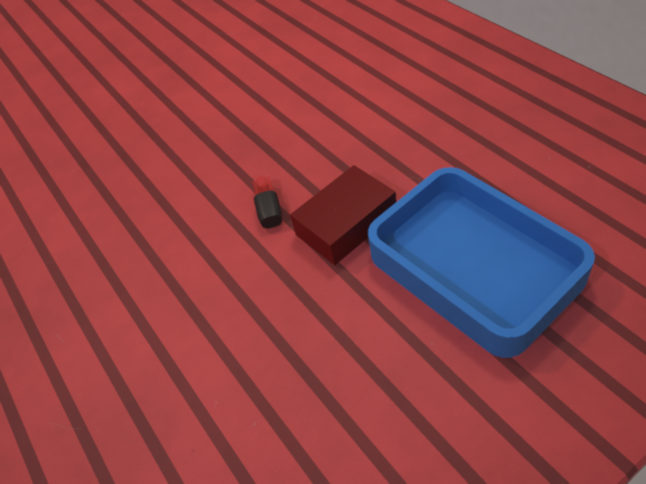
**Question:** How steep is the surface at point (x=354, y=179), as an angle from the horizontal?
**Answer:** Approximately 0°.

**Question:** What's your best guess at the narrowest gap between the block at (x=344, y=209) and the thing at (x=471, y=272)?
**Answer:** Approximately 0.007 m.

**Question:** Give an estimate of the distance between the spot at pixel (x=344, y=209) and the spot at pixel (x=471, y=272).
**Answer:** Approximately 0.081 m.

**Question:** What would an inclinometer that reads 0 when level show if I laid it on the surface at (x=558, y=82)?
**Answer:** Approximately 0°.

